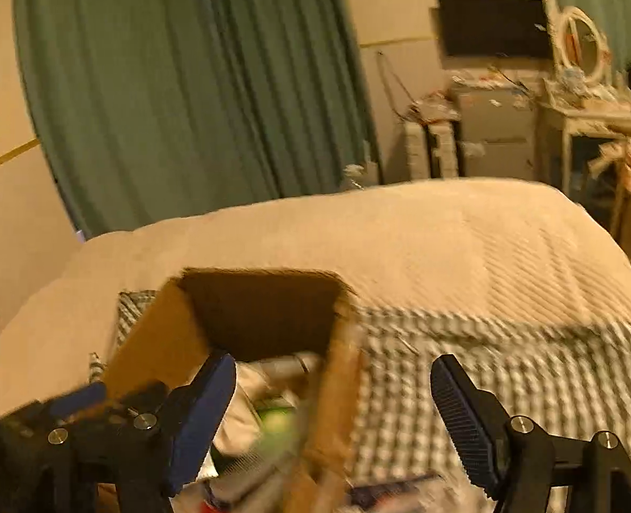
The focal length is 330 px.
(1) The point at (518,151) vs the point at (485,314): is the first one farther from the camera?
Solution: yes
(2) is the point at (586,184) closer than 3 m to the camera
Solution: yes
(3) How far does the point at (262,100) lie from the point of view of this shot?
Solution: 2.14 m
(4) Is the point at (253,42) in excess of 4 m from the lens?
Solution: no
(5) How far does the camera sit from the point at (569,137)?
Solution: 1.30 m
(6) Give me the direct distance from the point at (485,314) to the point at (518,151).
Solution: 1.63 m
